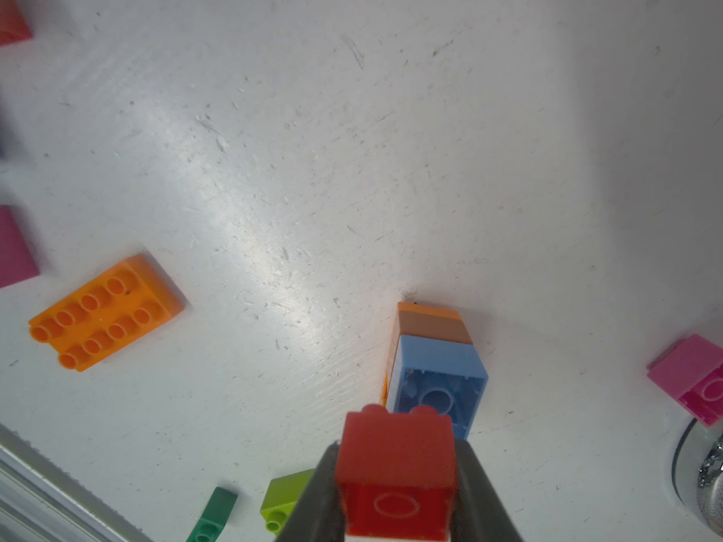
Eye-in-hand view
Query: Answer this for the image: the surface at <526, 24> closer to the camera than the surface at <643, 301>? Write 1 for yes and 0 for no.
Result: 1
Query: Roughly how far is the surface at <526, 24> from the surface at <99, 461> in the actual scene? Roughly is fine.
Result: My estimate is 12 inches.
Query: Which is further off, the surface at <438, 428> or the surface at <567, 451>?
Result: Farther: the surface at <567, 451>
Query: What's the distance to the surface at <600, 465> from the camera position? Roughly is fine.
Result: The depth is 7 inches.
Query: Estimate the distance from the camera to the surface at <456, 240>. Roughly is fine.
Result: I'd estimate 6 inches.
